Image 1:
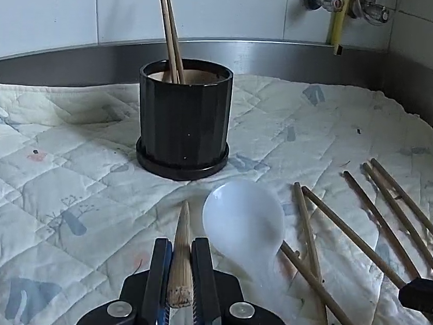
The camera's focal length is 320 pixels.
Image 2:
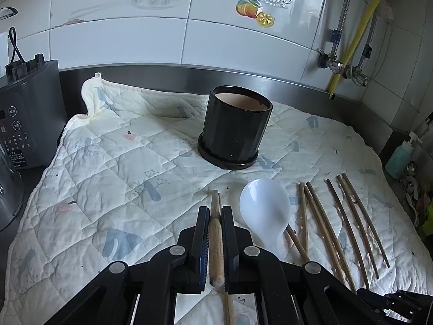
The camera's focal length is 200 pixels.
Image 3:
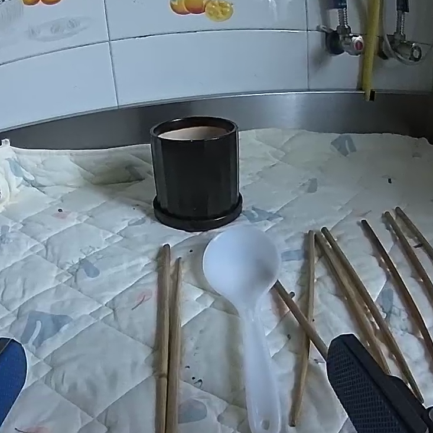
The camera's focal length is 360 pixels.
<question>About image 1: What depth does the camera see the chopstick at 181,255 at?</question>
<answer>Around 11.9 centimeters.</answer>
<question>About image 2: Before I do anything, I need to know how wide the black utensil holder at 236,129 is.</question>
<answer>About 9.9 centimeters across.</answer>
